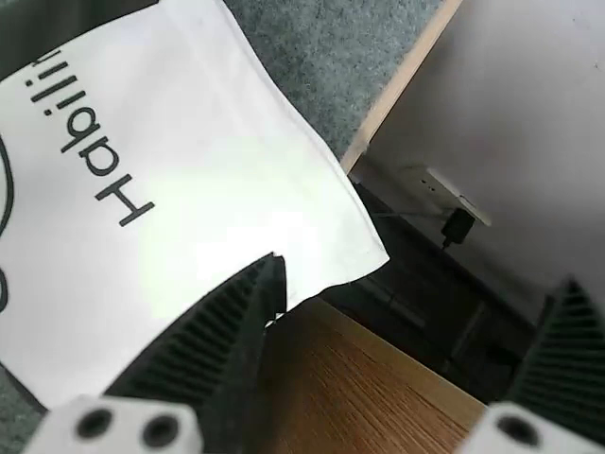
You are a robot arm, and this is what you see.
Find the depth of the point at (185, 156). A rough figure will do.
20 cm.
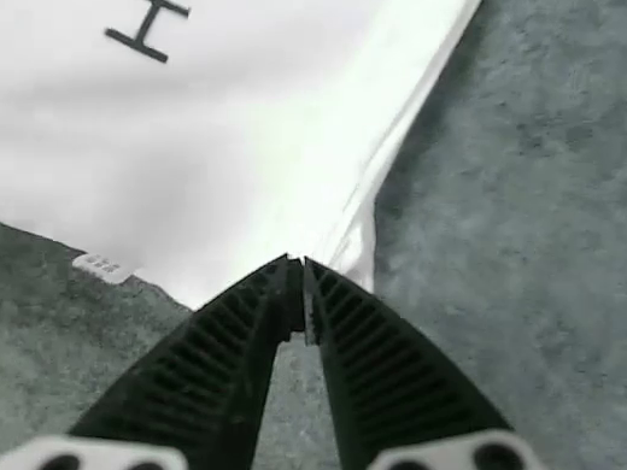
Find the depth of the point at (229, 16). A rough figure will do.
17 cm.
